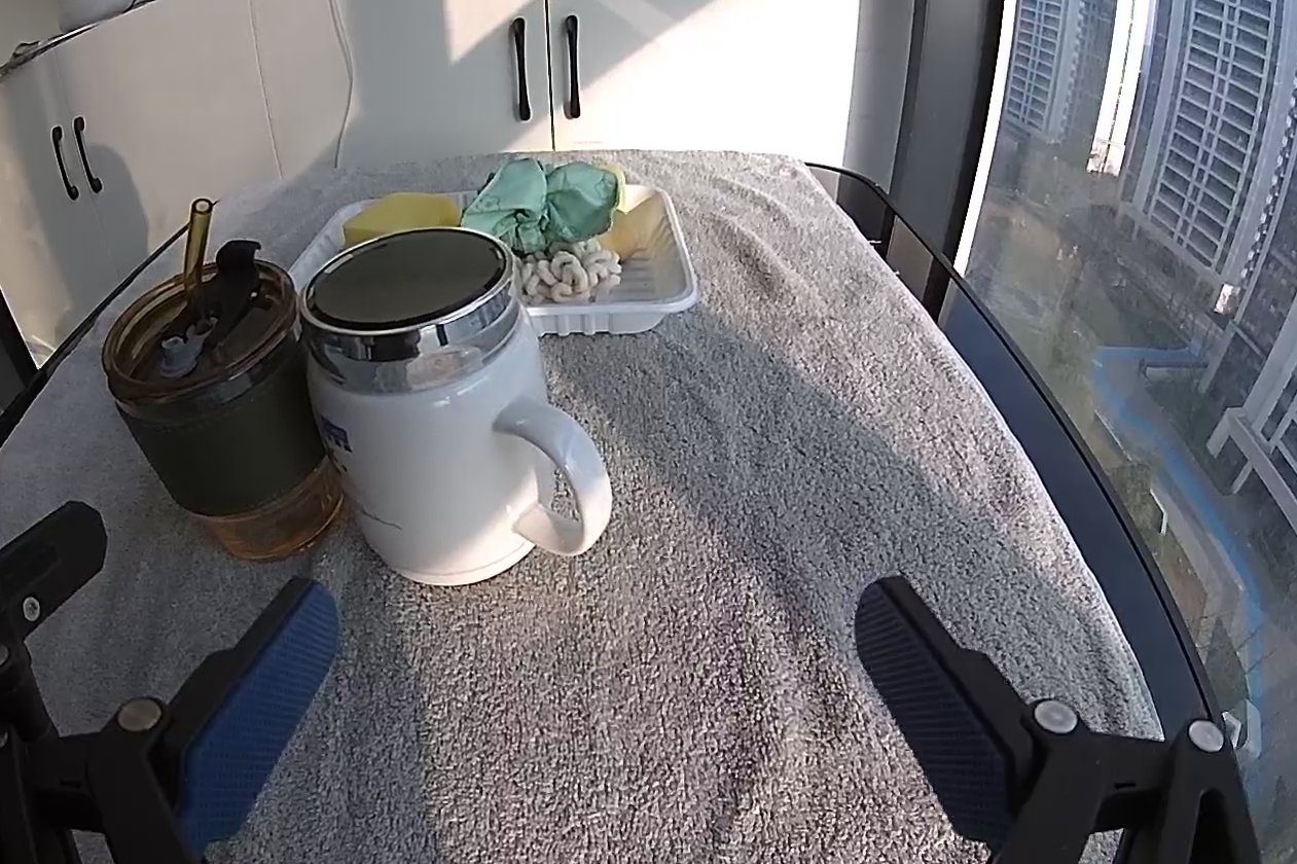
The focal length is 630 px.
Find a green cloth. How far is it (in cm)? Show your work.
Location: (532, 206)
Opposite edges: (473, 200), (613, 214)
Size in pixels = sqrt((613 - 473)^2 + (214 - 200)^2) = 141 px
True size: about 8.6 cm
Distance from the camera = focal length * true size / size in pixels = 630 * 8.6 / 141 = 38.4 cm
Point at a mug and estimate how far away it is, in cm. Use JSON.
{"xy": [440, 428], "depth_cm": 19.6}
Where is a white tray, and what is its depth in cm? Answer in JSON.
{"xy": [663, 256], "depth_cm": 42.4}
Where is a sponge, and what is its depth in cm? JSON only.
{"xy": [400, 210], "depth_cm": 41.6}
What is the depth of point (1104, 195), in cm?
58.7
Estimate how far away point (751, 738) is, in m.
0.192
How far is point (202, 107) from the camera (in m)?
0.681
